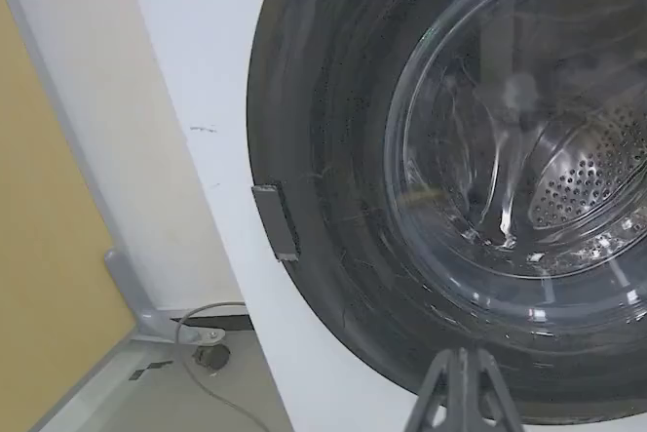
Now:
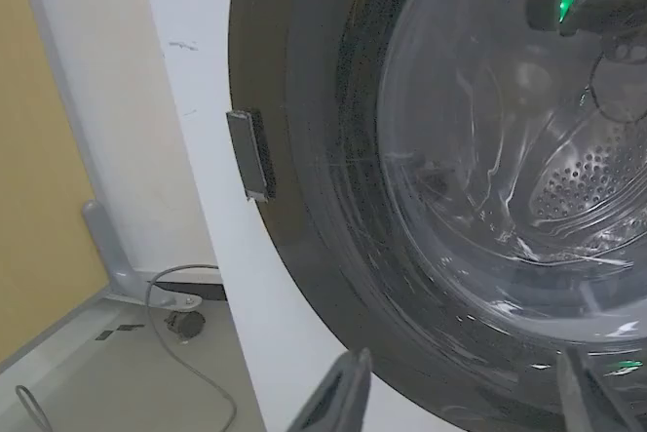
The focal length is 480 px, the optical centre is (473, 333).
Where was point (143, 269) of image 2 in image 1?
[167, 308]
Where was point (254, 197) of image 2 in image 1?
[283, 258]
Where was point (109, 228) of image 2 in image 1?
[131, 274]
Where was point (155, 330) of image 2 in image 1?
[184, 365]
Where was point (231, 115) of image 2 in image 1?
[257, 189]
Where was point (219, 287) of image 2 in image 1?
[242, 318]
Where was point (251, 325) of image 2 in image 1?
[284, 365]
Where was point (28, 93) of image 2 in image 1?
[44, 156]
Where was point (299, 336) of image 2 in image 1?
[329, 371]
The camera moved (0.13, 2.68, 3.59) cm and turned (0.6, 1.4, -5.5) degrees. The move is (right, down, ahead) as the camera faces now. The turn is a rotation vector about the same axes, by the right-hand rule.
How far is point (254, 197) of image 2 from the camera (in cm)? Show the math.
Same point in image 1: (283, 258)
Lens distortion: small
With the camera's turn undone = (283, 258) rotated by (-0.6, -1.4, 5.5) degrees = (278, 244)
Disparity in y = 244 − 197 = 47 px
Pixels from centre = 244 − 333 = -89 px
Depth = (focal length × move down − pixels from centre × move ahead) / disparity = (480 × 2.68 − (-89) × 3.59) / 47 = (1286.4 − (-319.51)) / 47 = 1605.91 / 47 = 34.2 cm
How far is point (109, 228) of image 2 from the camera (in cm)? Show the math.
Same point in image 1: (131, 274)
Lens distortion: too large to triangulate
Depth ≈ 93.8 cm
